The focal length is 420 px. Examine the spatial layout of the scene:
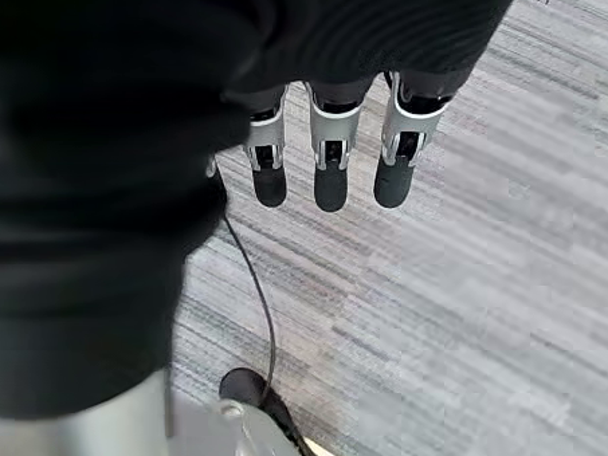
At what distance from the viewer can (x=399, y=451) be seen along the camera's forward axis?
1.765 ft

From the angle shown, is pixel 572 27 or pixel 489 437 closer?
pixel 489 437

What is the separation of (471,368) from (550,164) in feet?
1.107

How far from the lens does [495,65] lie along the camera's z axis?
0.733 m

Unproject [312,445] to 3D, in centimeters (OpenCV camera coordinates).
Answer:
(1.1, 28.9, 54.0)

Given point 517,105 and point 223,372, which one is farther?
point 517,105

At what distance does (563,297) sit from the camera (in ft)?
1.971

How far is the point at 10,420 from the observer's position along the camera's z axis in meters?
0.076

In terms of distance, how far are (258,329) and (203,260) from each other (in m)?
0.132

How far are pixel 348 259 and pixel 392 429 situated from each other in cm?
24.0

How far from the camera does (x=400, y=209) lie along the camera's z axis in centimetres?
64.8

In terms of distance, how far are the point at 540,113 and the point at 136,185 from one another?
77.3cm

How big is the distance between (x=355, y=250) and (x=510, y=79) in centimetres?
38.8

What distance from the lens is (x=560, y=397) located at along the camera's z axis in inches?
21.99

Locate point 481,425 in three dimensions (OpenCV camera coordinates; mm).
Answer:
(234, 262, 548)

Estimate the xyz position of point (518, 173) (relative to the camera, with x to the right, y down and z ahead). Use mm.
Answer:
(326, -81, 664)

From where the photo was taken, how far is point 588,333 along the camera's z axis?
585mm

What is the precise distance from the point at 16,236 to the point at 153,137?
22mm

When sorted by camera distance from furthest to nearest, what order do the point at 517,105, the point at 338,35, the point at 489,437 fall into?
the point at 517,105
the point at 489,437
the point at 338,35

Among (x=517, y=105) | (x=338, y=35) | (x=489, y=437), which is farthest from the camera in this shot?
(x=517, y=105)

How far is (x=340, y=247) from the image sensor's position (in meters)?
0.630

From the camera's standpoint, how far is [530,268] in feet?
2.014

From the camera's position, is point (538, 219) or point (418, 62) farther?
point (538, 219)
